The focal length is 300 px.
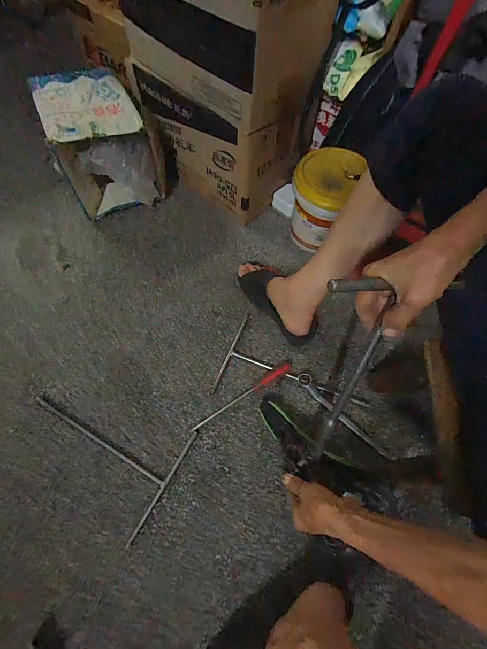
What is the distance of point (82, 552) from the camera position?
0.471 metres

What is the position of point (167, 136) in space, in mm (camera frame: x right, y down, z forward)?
(-190, -468, 743)

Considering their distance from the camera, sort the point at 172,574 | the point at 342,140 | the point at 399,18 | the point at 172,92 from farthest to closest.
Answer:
1. the point at 342,140
2. the point at 172,92
3. the point at 399,18
4. the point at 172,574

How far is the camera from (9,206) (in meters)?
0.768

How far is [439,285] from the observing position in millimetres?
278

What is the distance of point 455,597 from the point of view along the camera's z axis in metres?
0.244

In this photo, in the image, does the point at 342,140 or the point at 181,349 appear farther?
the point at 342,140

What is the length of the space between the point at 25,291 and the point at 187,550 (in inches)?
25.09

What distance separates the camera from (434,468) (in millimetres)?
502

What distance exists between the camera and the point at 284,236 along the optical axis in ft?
2.559

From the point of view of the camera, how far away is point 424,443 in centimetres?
53.4

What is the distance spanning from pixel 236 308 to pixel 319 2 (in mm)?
564

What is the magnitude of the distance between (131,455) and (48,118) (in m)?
0.719

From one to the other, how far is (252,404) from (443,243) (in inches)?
16.52

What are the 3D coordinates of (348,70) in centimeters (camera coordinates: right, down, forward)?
(21.1, -51.3, 60.3)

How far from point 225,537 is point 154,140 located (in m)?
0.817

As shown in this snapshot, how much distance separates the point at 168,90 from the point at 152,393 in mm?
666

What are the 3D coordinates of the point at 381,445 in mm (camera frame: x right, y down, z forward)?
(249, 217, 538)

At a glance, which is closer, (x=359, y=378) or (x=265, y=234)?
(x=359, y=378)

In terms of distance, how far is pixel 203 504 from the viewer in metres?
0.509

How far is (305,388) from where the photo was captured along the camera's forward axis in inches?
23.55

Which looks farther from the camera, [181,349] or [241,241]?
[241,241]

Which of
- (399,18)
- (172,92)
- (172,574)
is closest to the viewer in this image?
(172,574)
